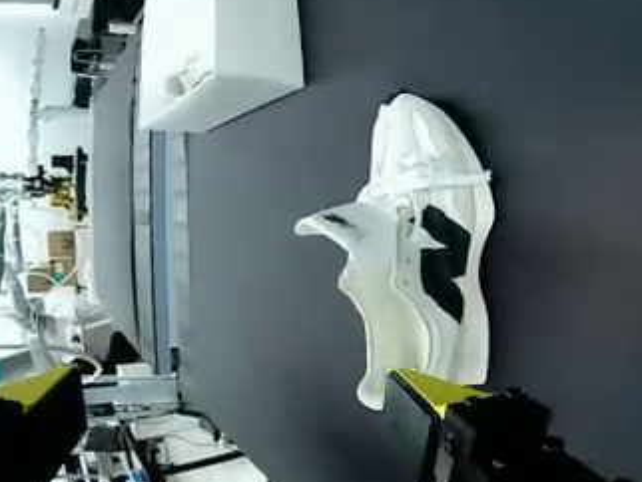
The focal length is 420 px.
- how far away is the shoe at <415, 240> from the camera in this shot
Use centimetres.
= 33.3
- how far away is the spot at pixel <433, 287> from the camera in this shot
Use centimetres.
= 33.2
- how far away is the spot at pixel <537, 190> from the camera in this shot
Use centimetres.
= 32.5
- how far away is the spot at pixel <130, 253> from the camera in this shot
Use centimetres.
= 150.6
- how far away is the spot at pixel <312, 481> from the camera in this shot
Use centimetres.
= 60.1
- how far away is the spot at pixel <196, 297> from the camera in this shot
Use centimetres.
= 95.3
- Identify the one closer to the camera: the spot at pixel <72, 162> or the spot at pixel <212, 333>.
= spot at pixel <212, 333>
